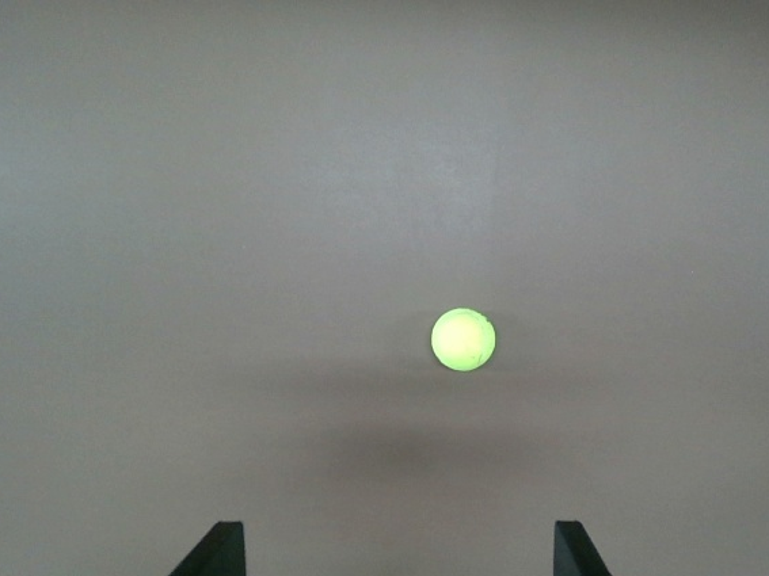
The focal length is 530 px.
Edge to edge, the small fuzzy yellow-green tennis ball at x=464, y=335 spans 64 millimetres.
